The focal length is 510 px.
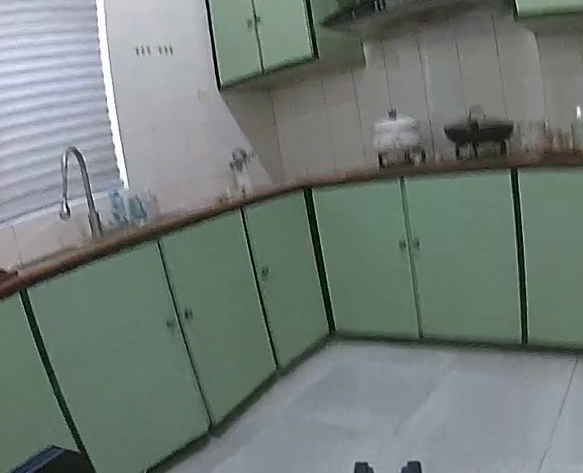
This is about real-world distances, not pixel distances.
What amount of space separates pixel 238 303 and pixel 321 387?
1.570 feet

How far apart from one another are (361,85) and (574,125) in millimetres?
1229

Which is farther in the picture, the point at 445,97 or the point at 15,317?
the point at 445,97

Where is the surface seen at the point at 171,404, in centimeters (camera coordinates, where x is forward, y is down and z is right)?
(161.6, 54.4, -41.9)

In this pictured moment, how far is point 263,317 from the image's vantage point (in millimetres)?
2034

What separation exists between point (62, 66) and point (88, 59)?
0.455 ft

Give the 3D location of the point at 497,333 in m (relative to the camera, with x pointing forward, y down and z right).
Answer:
(1.913, 0.380, 0.838)

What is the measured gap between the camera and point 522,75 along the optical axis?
210.8 cm

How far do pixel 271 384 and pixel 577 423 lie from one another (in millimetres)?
1254

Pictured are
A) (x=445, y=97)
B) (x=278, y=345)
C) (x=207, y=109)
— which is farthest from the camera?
(x=207, y=109)

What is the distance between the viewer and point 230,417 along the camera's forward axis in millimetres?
1871

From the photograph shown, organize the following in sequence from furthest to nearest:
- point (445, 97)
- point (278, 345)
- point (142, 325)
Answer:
point (445, 97) → point (278, 345) → point (142, 325)

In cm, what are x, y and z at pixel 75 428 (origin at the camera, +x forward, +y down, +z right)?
(135.3, 52.9, -67.5)

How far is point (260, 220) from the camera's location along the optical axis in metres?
2.08

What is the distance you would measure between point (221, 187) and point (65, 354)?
144.0 centimetres

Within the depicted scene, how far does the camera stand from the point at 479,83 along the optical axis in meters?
2.24

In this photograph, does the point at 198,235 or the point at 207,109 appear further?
the point at 207,109

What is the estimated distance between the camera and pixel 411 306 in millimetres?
2131

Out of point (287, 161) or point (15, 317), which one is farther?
point (287, 161)

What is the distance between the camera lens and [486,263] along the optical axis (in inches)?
74.17

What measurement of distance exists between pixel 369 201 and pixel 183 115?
105.4cm

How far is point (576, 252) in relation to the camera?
1642 millimetres

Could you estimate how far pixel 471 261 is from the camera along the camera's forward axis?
192.1 centimetres
